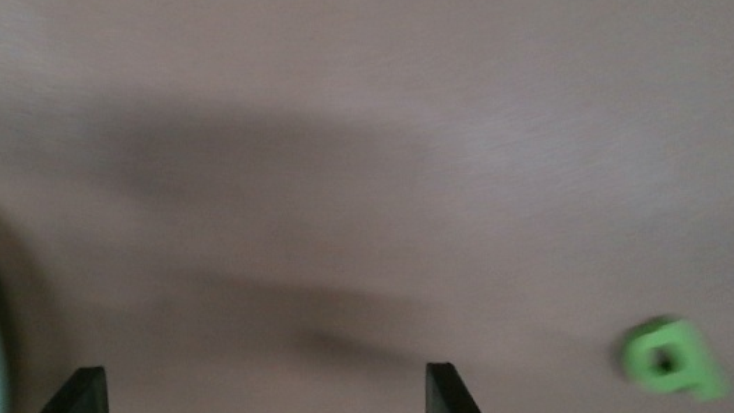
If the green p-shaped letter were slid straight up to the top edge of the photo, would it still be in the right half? yes
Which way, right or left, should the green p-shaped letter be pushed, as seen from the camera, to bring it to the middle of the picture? left
